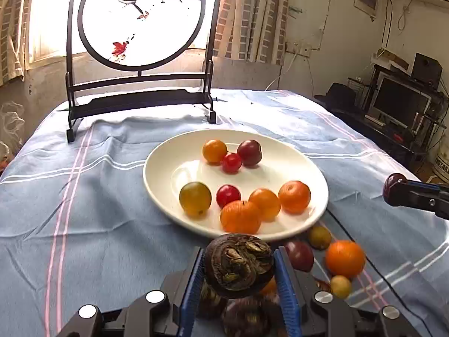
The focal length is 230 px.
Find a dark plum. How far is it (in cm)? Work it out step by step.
Position in the image: (249, 152)
Edges: (244, 141), (256, 165)
Apparent size = sqrt((256 - 244)^2 + (165 - 141)^2) = 27 px
True size ≈ 4.2 cm
Depth = focal length * true size / apparent size = 230 * 4.2 / 27 = 35.8 cm
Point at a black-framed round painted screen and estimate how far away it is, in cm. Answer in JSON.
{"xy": [140, 15], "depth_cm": 35.4}
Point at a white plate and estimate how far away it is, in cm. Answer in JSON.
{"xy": [166, 161], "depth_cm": 33.1}
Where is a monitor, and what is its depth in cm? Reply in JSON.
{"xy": [398, 99], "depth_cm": 122.3}
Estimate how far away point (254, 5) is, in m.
0.841
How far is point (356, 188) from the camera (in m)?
0.388
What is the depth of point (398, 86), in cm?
118.6
